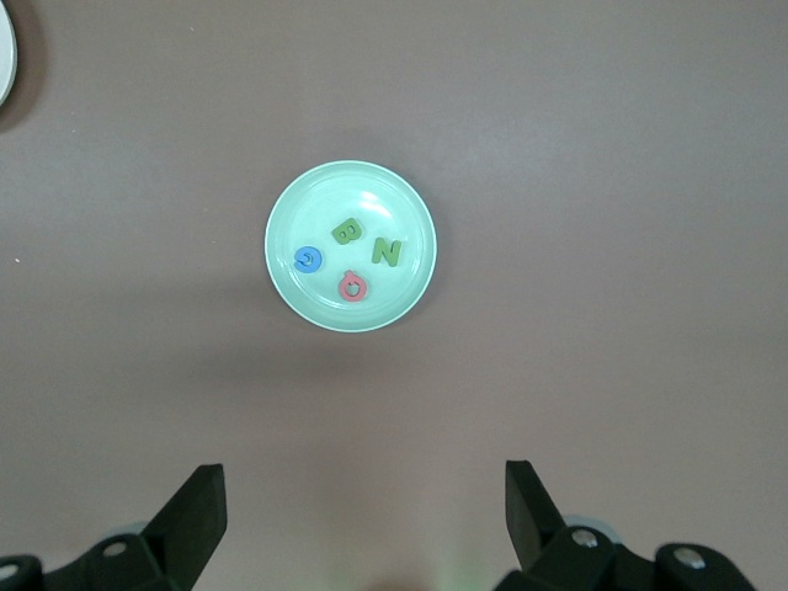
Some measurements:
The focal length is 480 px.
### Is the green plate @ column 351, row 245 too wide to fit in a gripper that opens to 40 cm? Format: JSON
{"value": false}

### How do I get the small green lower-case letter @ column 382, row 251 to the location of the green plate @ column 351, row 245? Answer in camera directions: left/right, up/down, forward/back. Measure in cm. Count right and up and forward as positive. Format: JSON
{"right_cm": -3.7, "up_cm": 0.7, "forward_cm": 0.1}

